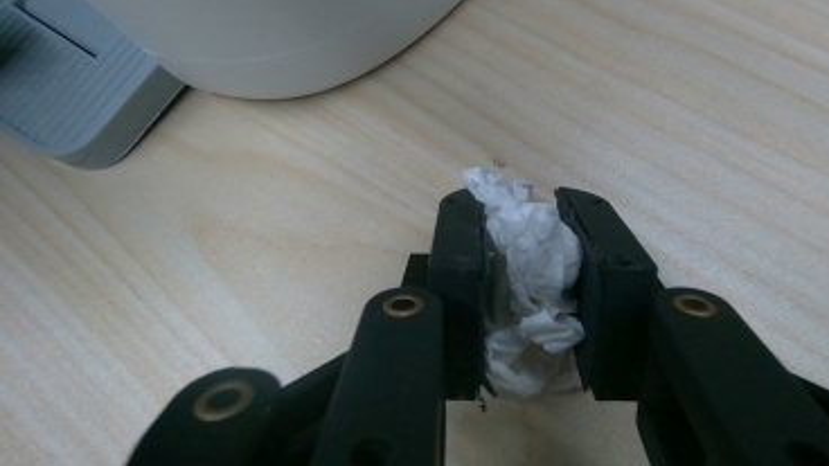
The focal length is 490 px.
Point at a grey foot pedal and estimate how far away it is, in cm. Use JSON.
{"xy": [88, 88], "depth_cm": 12.3}
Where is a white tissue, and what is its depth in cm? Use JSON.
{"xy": [535, 329], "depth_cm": 7.8}
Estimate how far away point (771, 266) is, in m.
0.112
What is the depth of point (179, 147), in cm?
13.0
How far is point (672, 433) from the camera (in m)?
0.066
